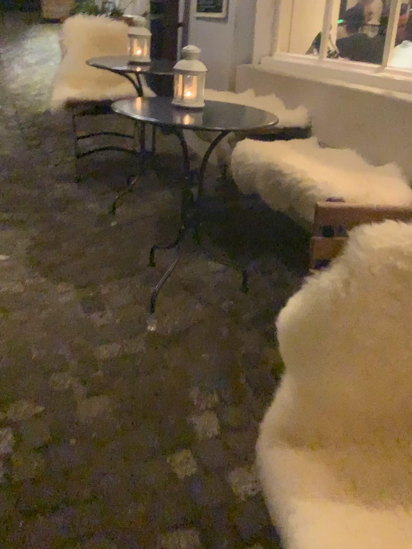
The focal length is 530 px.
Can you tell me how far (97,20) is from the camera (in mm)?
3320

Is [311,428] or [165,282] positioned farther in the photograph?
[165,282]

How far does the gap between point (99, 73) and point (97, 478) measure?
2.60 metres

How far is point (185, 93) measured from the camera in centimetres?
187

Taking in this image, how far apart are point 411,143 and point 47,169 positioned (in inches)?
90.0

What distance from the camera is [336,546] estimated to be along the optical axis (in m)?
0.81

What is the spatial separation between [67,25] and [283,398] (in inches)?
124

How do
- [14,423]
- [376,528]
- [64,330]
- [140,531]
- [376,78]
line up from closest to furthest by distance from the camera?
[376,528] < [140,531] < [14,423] < [64,330] < [376,78]

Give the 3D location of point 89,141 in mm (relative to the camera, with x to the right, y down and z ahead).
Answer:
(-851, -973, 3867)

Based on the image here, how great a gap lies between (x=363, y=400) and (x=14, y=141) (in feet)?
11.3

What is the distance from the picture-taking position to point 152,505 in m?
1.40

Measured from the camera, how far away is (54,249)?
2.49 metres

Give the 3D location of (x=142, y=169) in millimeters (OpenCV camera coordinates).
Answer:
(-412, -684, 3432)

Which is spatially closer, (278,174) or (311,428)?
(311,428)

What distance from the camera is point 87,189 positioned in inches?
123

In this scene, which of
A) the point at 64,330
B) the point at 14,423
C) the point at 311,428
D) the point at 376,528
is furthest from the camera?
the point at 64,330

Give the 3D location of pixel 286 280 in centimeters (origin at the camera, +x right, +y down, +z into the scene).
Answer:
(35, 2, 231)

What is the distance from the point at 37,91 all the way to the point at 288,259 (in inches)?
136

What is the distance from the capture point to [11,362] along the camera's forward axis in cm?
180

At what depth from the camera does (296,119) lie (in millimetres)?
2594

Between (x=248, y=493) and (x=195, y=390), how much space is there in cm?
41

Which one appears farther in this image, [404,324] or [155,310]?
[155,310]

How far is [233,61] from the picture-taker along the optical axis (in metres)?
3.28
